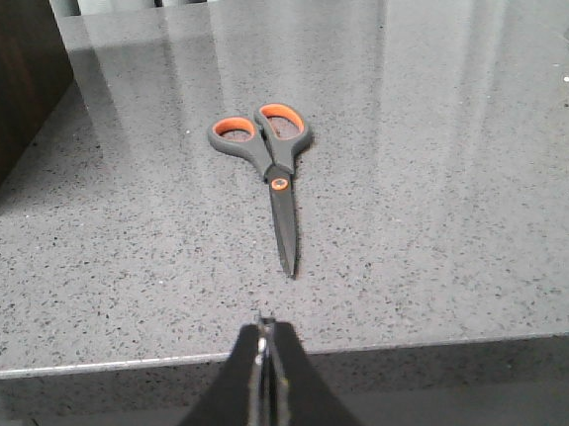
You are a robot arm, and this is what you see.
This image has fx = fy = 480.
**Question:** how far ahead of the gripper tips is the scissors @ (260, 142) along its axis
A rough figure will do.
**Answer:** approximately 27 cm

